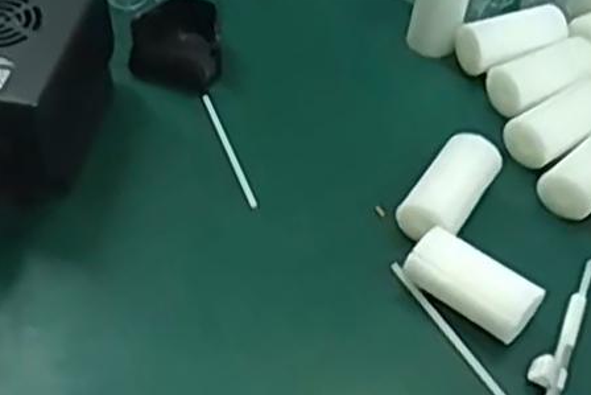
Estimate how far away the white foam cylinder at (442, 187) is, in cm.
30.2
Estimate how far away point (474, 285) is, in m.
0.270
